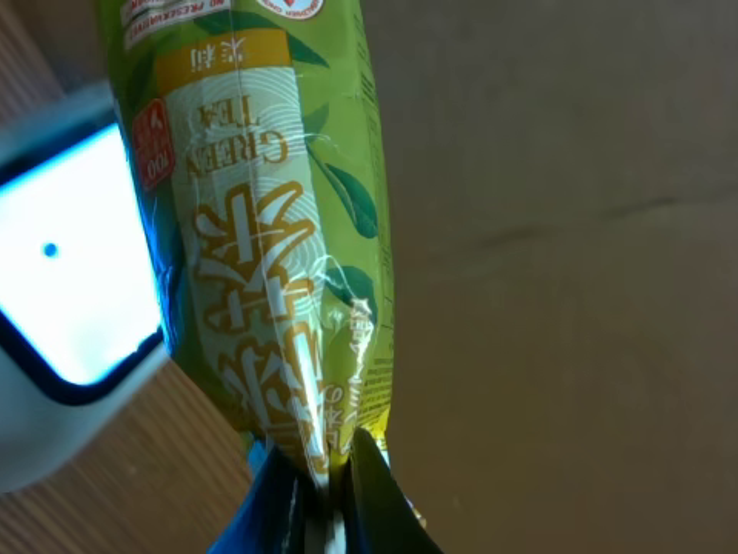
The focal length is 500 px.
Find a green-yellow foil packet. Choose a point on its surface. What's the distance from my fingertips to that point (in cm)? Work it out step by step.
Where the fingertips would meet: pixel (323, 457), depth ≈ 9.5 cm
Green-yellow foil packet: pixel (245, 91), depth ≈ 8.7 cm
Ahead = object depth − fingertip depth = 8.7 − 9.5 = -0.8 cm
Right of the fingertips ≈ -1.4 cm
Down from the fingertips ≈ -6.7 cm
Straight-line distance = √(ahead² + right² + down²) = √((-0.8)² + (-1.4)² + (-6.7)²) = 6.9 cm
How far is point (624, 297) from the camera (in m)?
0.244
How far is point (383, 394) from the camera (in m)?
0.097
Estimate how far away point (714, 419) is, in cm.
26.6
